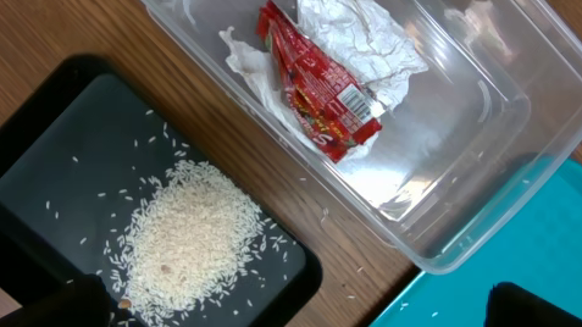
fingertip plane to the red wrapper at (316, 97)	23.0 centimetres
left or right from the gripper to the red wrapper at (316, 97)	Right
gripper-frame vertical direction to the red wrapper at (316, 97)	Down
